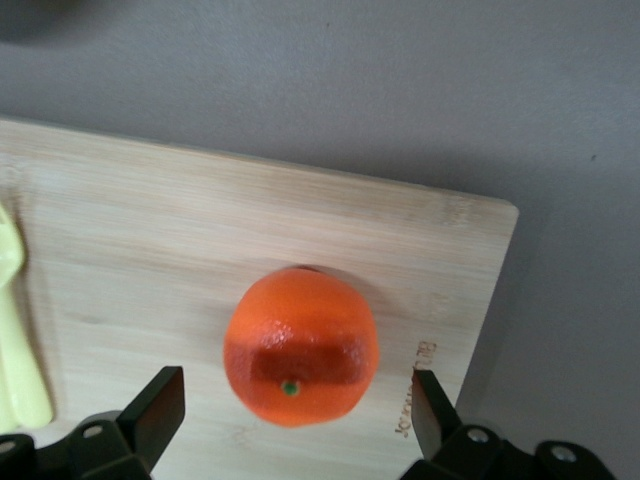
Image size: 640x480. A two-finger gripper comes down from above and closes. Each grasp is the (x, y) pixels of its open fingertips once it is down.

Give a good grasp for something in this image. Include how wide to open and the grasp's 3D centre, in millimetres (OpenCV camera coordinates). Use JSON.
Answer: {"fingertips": [[215, 323], [389, 352]], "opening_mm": 90, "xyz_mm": [-10, 48, 197]}

